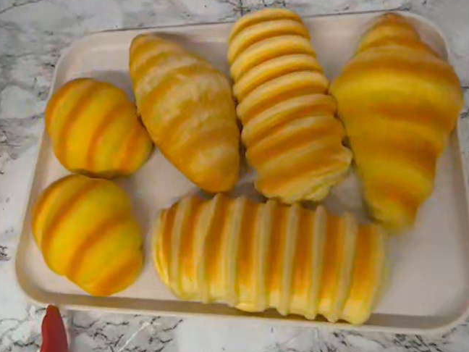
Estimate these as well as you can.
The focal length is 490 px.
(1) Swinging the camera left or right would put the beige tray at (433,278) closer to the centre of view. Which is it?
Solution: right
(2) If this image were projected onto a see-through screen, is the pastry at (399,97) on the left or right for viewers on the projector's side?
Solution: right
